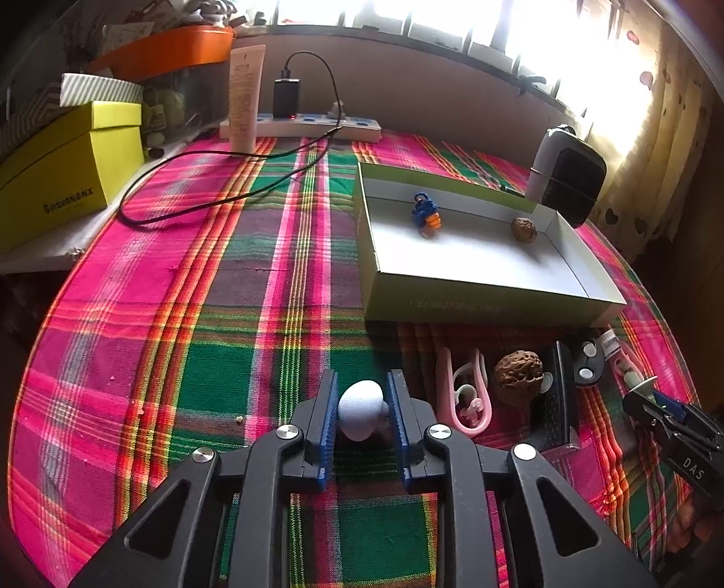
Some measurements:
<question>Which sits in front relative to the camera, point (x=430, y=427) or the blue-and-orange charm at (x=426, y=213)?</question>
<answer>Point (x=430, y=427).</answer>
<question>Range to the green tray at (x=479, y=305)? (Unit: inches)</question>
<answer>5.9 in.</answer>
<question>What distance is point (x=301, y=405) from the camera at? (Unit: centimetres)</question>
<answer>9.4 cm.</answer>
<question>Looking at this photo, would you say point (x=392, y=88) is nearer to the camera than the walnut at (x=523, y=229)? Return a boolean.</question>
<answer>False</answer>
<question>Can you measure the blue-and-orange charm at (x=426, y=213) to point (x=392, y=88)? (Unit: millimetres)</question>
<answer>451 mm.</answer>
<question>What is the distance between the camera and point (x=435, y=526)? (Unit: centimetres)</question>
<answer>9.0 cm.</answer>
